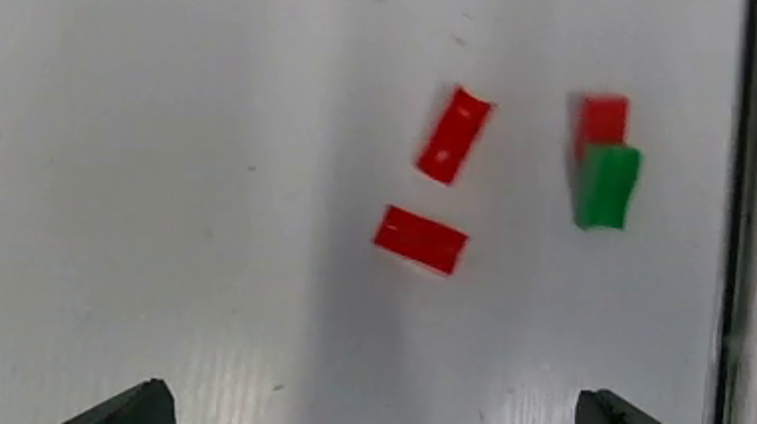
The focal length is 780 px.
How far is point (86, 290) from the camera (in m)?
0.290
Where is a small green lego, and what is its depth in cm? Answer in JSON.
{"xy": [611, 167], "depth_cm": 27.6}
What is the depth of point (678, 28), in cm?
30.1
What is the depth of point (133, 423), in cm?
12.9
